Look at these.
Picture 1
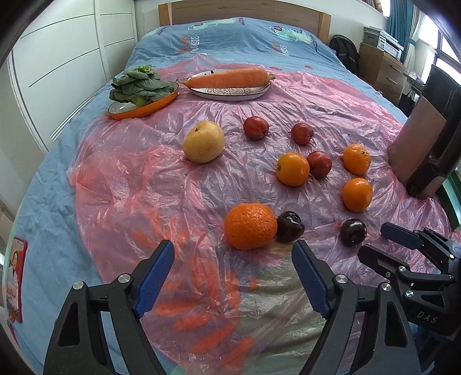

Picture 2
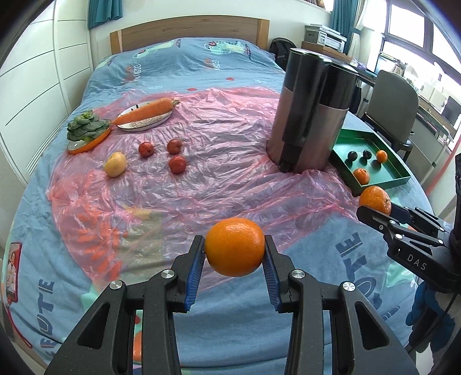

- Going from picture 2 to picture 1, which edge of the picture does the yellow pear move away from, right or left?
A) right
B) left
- B)
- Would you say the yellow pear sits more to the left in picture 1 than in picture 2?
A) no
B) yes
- A)
